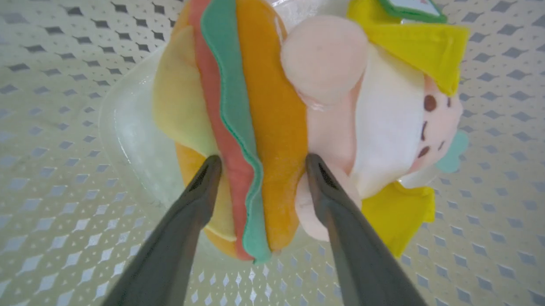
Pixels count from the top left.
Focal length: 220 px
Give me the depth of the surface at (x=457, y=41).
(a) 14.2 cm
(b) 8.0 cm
b
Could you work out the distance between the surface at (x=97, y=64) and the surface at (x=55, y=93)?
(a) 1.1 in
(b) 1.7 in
a
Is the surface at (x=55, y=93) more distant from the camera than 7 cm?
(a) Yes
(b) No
a
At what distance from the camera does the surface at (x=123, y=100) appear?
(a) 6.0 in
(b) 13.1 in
a
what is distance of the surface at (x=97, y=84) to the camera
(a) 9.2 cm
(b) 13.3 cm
b
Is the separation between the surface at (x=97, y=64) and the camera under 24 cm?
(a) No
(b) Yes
b
